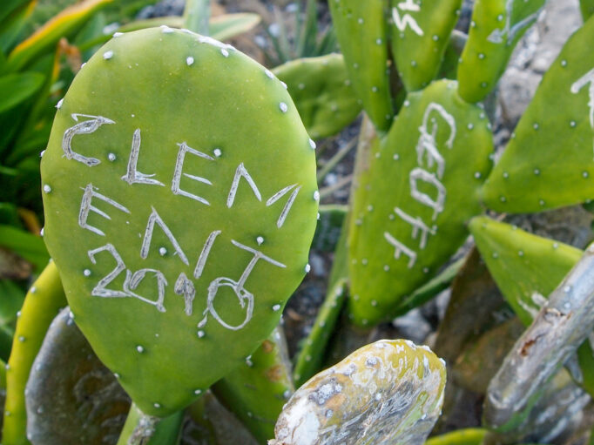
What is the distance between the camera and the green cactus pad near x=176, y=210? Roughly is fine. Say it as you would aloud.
Seven hundred eighteen millimetres
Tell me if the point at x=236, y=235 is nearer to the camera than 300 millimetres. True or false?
False
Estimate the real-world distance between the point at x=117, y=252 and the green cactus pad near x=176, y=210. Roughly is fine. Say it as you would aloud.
Fifty-nine millimetres
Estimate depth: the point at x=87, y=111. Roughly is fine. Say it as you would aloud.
Six hundred ninety-nine millimetres
